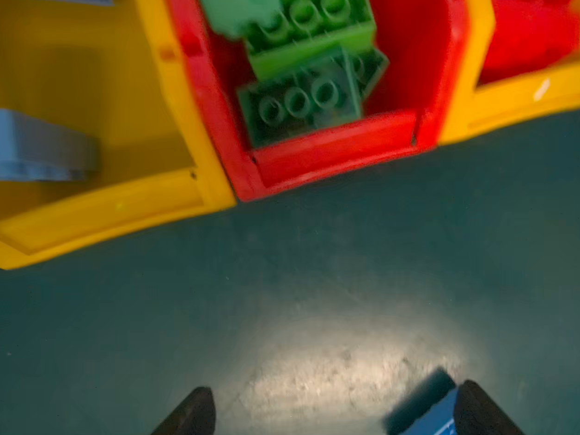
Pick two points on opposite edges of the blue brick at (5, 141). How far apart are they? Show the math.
Real size ≈ 2.7 cm
Endpoints: (5, 109), (5, 180)
Apparent size = 180 - 109 = 71 px
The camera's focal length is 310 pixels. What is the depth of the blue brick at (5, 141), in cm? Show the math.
Depth = focal length × real size / apparent size = 310 × 2.7 / 71 = 11.8 cm
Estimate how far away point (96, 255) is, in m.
0.19
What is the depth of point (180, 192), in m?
0.16
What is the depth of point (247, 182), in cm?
15.4
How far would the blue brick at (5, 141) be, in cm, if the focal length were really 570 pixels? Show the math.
Depth = focal length × real size / apparent size = 570 × 2.7 / 71 = 21.7 cm
